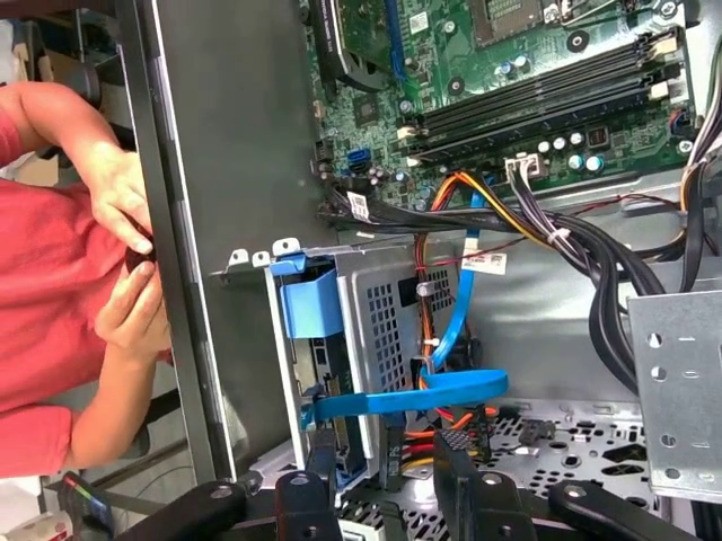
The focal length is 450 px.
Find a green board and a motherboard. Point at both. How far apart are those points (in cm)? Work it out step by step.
Green board: pixel (437, 27), depth ≈ 30.2 cm
Motherboard: pixel (432, 89), depth ≈ 30.9 cm
Difference in the image plane ≈ 4.0 cm
Depth difference = 30.9 - 30.2 = 0.7 cm
Distance = √(difference in the image plane² + depth difference²) = √(4.0² + 0.7²) = 4.1 cm
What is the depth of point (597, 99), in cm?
24.2
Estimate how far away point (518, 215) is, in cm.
23.6
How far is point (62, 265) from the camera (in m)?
0.667
